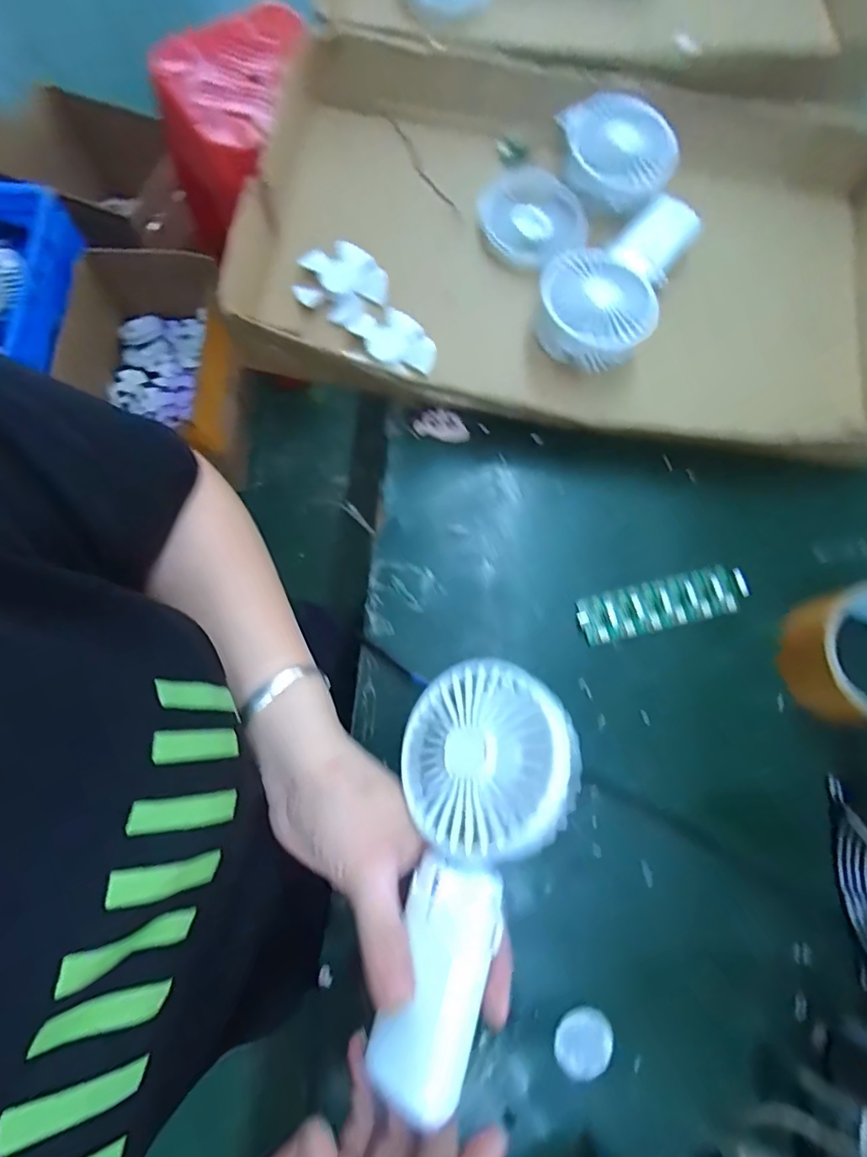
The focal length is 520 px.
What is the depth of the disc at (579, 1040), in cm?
31.5
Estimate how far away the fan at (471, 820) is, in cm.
25.8
